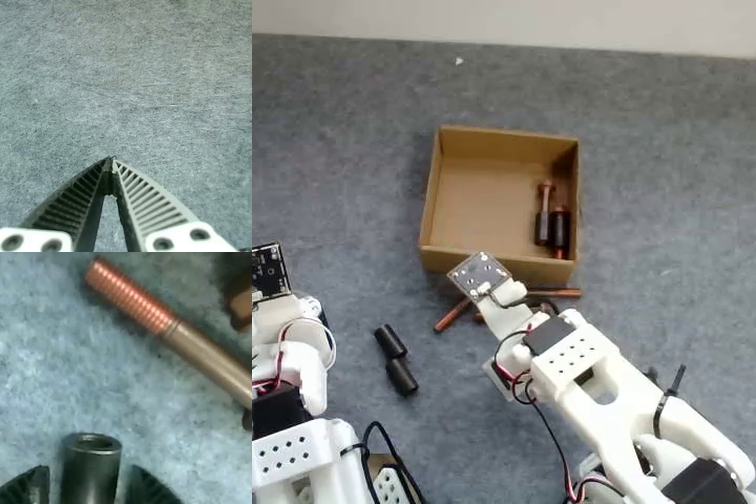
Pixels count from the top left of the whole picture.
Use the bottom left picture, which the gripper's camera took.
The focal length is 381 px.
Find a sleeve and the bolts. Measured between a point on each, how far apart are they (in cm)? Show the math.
Sleeve: pixel (88, 502), depth ≈ 11.2 cm
Bolts: pixel (197, 364), depth ≈ 11.0 cm
Offset across the image ≈ 5.1 cm
Depth offset = 11.2 - 11.0 = 0.2 cm
Total distance = √(offset across the image² + depth offset²) = √(5.1² + 0.2²) = 5.1 cm
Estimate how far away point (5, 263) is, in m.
0.111
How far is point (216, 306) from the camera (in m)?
0.114
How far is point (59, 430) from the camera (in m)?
0.123
